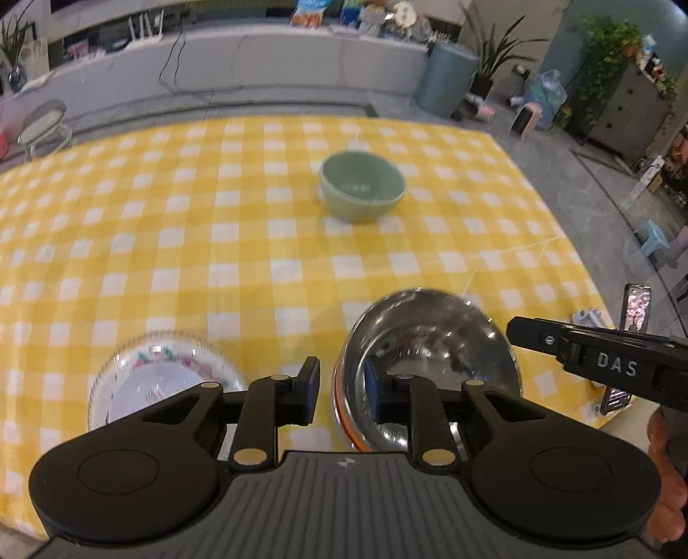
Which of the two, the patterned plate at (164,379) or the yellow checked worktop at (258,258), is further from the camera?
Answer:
the yellow checked worktop
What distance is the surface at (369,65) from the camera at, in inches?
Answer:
53.8 inches
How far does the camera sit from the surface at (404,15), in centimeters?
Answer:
123.9 centimeters
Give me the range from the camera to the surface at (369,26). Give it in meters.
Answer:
1.256 meters
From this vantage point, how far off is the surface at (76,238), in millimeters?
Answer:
290 millimeters
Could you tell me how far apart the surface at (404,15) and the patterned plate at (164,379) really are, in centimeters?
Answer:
190.0 centimeters
